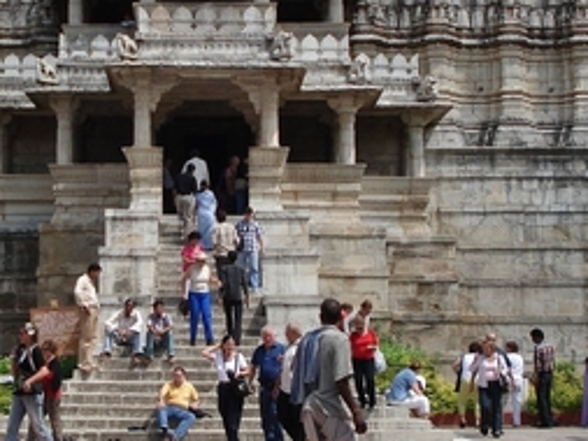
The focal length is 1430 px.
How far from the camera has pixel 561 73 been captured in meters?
38.8

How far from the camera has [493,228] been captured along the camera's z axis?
116 feet

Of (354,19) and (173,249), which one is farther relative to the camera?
(354,19)

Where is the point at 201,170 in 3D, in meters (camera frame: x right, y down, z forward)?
(-1.91, -1.02, 29.19)

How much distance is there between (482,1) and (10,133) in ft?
45.2

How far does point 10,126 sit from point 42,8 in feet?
19.4

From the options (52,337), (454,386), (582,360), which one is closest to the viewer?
(52,337)

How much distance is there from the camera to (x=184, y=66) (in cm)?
2837

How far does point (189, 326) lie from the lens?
81.1ft

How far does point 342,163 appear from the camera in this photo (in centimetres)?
3098

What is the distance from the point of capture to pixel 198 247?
2471 centimetres

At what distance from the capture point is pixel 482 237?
35.3 metres

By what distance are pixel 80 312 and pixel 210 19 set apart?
865 cm

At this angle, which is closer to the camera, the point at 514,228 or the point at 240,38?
the point at 240,38

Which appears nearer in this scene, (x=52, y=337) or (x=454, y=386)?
(x=52, y=337)

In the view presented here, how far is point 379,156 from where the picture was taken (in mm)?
33596

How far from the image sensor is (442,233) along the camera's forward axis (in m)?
35.4

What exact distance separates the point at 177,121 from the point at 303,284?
8.62 m

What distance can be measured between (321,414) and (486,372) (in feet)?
38.1

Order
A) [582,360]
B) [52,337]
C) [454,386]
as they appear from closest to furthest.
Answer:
[52,337], [454,386], [582,360]

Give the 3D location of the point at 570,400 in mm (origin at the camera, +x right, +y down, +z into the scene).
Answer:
(5073, 3303, 26807)

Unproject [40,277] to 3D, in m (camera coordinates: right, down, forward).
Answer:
(-5.28, 1.19, 29.57)

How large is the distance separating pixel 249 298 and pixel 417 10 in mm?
15563
